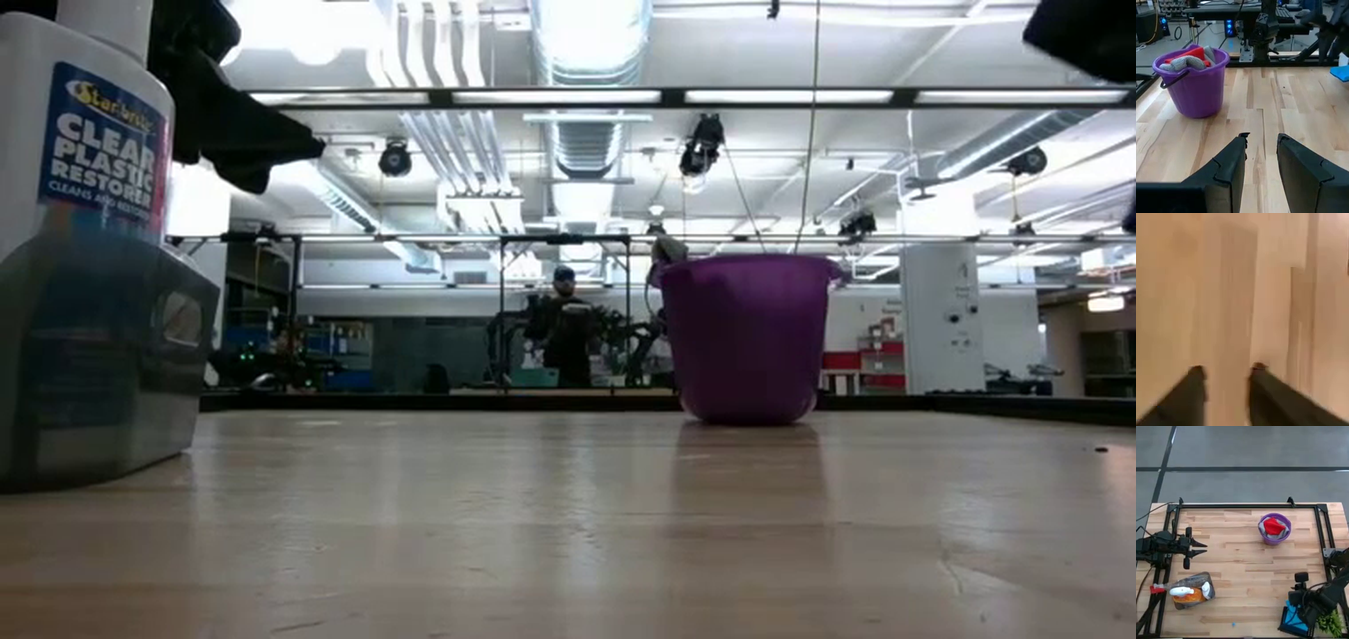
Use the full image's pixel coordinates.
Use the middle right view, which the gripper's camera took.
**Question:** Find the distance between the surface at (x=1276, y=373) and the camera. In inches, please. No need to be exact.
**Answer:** 9 inches

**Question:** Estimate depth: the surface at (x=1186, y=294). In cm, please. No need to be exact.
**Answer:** 20 centimetres

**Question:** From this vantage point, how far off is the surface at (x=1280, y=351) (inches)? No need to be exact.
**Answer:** 9 inches

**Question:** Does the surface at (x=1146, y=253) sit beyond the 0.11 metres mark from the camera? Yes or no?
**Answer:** yes

